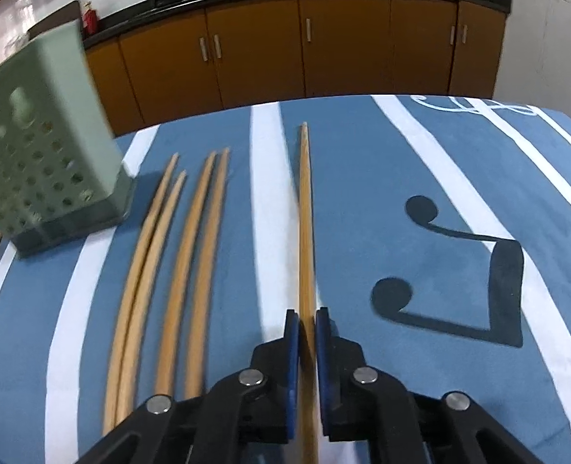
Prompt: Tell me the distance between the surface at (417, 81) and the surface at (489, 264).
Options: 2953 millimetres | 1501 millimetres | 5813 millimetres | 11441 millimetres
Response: 1501 millimetres

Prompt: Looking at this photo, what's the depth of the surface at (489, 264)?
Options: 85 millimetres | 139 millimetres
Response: 139 millimetres

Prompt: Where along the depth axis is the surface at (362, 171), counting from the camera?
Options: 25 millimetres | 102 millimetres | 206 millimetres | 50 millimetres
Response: 206 millimetres

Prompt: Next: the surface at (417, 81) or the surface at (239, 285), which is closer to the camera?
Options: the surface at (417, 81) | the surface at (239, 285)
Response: the surface at (239, 285)

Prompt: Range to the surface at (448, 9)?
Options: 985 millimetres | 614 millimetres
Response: 985 millimetres

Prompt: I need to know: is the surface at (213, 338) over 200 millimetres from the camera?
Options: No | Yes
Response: No

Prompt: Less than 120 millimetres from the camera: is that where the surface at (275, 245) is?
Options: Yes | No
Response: No

